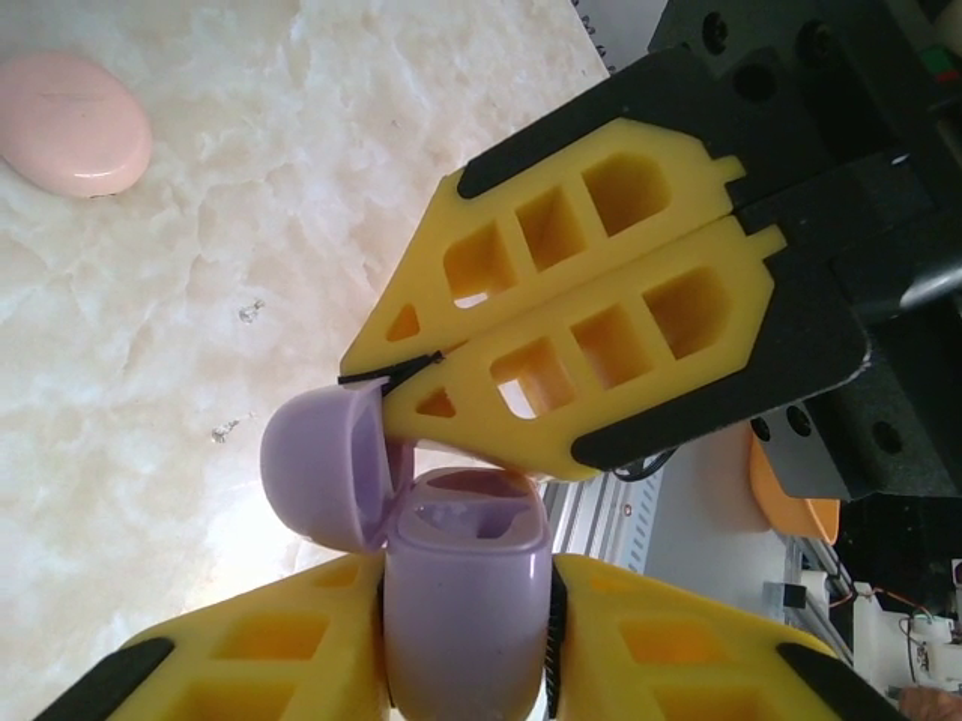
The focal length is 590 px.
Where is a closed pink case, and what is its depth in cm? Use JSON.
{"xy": [68, 120], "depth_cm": 19.7}
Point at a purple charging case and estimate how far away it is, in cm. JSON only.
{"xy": [466, 601], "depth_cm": 6.7}
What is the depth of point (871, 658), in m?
0.908
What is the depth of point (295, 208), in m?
0.284
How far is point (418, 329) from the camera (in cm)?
9.4
